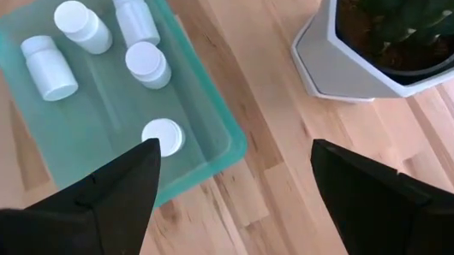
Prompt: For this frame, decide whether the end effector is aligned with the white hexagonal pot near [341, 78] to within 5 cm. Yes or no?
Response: no

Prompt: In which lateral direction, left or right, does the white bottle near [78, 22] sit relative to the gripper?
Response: Left, no doubt.

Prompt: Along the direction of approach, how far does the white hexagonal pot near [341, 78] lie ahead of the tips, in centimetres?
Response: Roughly 15.8 cm.

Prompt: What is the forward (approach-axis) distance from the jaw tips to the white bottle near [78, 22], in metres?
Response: About 0.203 m.

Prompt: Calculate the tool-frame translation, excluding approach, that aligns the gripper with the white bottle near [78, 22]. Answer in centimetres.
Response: Move the gripper 15.3 cm left and 3.1 cm up.

